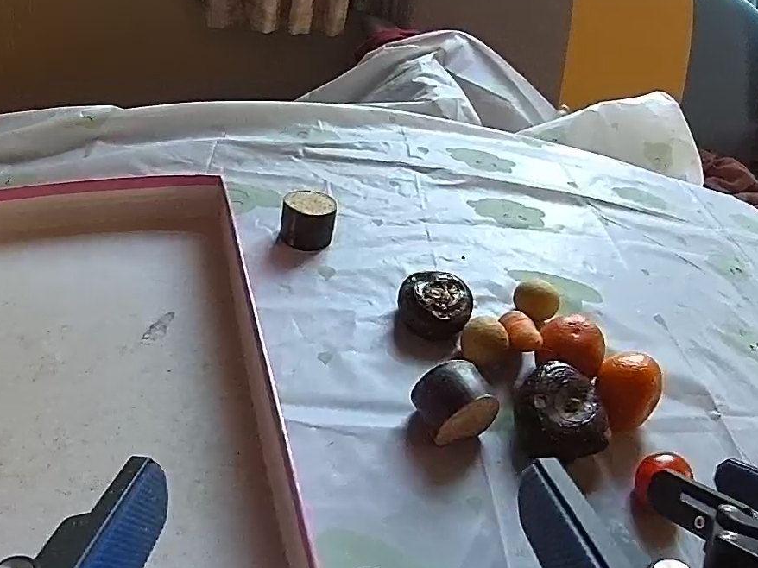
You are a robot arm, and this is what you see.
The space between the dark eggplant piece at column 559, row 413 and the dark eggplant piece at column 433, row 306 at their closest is 52 millimetres.
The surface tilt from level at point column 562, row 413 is 13 degrees.
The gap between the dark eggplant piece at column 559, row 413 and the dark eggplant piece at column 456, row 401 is 10 millimetres.
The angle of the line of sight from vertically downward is 53 degrees.
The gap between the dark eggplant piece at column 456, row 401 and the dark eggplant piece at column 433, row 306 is 44 millimetres.
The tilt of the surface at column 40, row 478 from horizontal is 1 degree.
